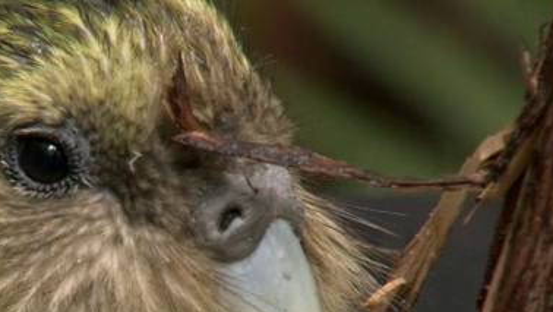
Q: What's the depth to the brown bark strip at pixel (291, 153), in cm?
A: 37.6 centimeters
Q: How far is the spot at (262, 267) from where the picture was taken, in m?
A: 0.423 meters
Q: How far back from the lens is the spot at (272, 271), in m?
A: 0.422 meters
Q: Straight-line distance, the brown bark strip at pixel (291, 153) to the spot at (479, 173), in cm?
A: 3.9 centimeters
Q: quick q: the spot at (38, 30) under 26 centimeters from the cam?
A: No
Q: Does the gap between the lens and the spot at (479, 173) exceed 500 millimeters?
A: No
